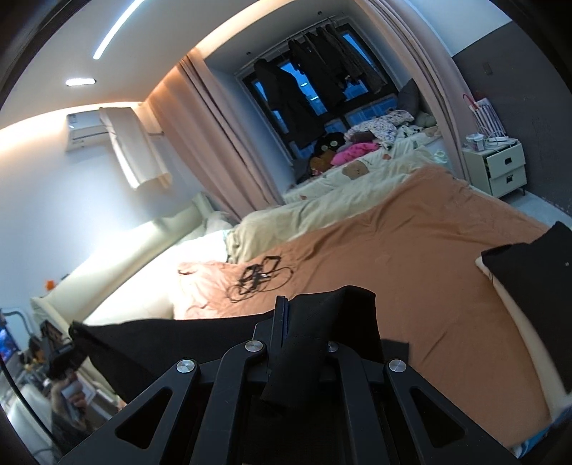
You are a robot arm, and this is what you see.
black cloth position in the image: (321,322)
